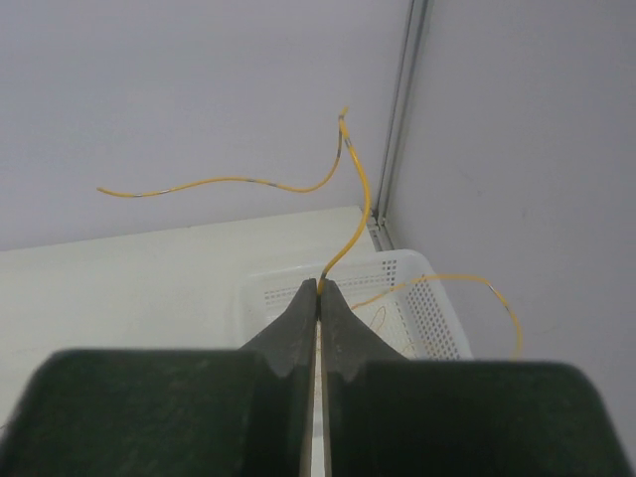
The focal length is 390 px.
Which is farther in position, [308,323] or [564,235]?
[564,235]

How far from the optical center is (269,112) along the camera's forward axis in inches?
28.78

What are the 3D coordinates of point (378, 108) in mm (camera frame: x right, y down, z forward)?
(120, -258, 777)

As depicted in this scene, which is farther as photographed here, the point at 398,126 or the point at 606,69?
the point at 398,126

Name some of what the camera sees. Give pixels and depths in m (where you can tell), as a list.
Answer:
- pinched yellow strand (367,198)
- corner post (402,119): 0.777 m

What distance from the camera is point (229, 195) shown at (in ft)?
2.85

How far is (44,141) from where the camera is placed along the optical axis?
0.68 metres

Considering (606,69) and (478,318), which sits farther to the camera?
(478,318)

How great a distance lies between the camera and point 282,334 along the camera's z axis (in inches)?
3.51

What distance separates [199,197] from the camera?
854 millimetres

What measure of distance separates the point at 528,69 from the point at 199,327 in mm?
661

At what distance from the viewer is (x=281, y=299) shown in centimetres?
73.4

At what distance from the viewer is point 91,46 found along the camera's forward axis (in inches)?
22.92

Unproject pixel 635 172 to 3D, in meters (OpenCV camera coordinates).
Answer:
(0.262, -0.053, 0.316)

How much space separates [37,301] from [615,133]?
0.95 metres

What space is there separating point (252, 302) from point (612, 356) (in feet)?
1.71

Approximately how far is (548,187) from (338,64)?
1.404 ft

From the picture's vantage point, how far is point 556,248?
41.5cm
